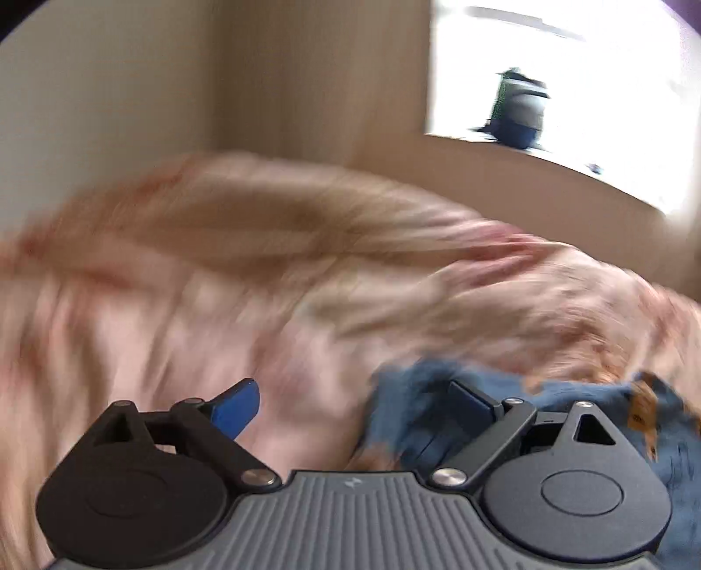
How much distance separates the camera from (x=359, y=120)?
53.34 inches

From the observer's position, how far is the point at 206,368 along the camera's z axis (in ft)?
0.675

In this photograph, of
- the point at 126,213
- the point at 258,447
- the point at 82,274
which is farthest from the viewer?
the point at 126,213

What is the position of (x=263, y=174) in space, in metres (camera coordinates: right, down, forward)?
(-0.111, -0.158, 0.367)

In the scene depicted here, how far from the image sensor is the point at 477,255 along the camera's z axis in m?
0.330

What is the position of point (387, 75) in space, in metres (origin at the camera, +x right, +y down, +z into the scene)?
(0.153, -1.021, 1.195)

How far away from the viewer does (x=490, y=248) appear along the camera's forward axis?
0.337 m

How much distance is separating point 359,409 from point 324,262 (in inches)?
6.11

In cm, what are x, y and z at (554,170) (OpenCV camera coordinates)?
(86.7, -57.3, 112.3)

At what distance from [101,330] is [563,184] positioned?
155.3cm

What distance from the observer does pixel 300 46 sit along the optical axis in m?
1.145

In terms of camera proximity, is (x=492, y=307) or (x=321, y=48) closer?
(x=492, y=307)

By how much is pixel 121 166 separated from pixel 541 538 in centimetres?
176.8

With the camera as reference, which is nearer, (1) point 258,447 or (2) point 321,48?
(1) point 258,447

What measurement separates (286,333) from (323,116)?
1368 mm

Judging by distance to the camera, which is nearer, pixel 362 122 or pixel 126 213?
pixel 126 213

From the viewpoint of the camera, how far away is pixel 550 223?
1241 mm

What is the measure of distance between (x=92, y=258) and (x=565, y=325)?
0.515m

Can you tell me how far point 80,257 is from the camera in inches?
11.33

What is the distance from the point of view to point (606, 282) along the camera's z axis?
31.0 centimetres

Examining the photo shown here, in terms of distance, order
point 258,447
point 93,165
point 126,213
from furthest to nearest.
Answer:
point 93,165 → point 126,213 → point 258,447

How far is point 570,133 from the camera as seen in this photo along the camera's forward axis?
1365 millimetres

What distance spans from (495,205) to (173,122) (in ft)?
5.450
